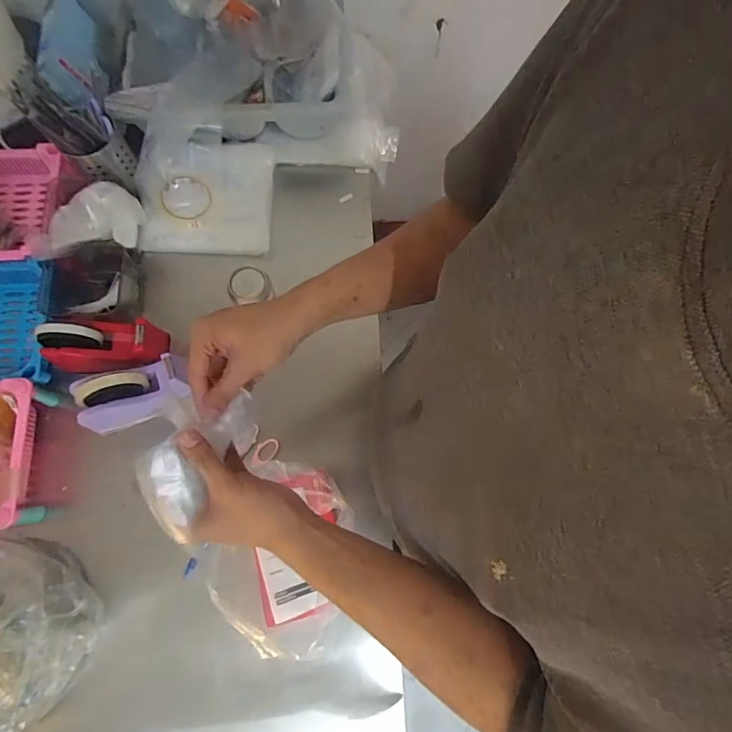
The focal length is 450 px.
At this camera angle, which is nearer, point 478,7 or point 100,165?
point 100,165

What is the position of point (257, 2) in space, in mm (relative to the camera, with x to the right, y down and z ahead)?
(-191, -637, 790)

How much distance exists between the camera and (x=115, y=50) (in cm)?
84.0

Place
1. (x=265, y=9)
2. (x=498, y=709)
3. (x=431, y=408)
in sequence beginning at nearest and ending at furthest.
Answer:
(x=498, y=709), (x=431, y=408), (x=265, y=9)

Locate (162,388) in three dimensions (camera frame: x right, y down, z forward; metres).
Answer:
(-0.292, 0.032, 0.646)

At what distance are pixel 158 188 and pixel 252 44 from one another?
367 millimetres

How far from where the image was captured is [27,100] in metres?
0.587

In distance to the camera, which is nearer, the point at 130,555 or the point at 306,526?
the point at 306,526

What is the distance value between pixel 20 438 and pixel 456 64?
1068 millimetres

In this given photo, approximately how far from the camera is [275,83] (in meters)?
0.773

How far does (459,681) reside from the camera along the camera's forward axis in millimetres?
324

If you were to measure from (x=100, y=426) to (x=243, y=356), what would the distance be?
0.382 metres

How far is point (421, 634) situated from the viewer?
0.340 m

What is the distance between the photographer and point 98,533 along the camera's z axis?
0.677m

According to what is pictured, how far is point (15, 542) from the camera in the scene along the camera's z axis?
57.8 centimetres

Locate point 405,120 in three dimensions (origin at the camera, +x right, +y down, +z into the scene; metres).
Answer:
(0.090, -0.568, 1.041)

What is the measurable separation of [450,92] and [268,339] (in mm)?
917

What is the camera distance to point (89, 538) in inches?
26.28

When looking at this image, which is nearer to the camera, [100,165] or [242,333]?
[242,333]

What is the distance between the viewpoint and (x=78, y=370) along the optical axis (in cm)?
66.8

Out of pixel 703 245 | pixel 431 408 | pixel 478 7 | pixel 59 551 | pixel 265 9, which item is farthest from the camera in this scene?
pixel 478 7

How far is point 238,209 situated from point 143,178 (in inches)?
6.12

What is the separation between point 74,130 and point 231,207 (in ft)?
0.769
